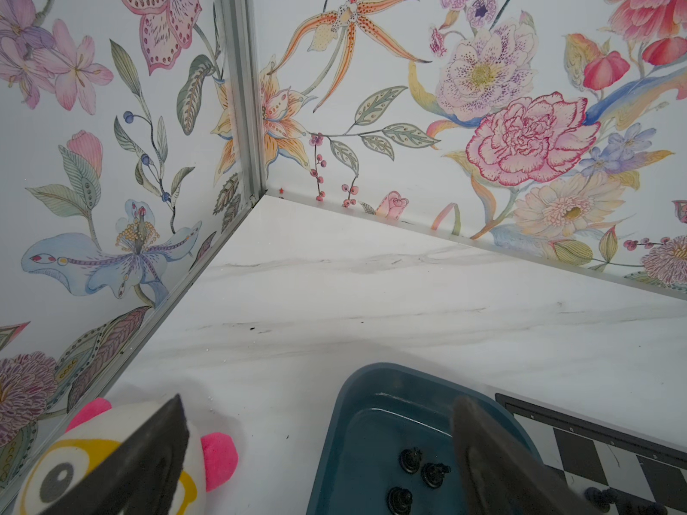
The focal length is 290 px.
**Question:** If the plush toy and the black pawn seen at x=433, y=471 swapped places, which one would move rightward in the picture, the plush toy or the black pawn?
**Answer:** the plush toy

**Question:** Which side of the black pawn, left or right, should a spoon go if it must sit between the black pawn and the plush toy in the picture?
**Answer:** left

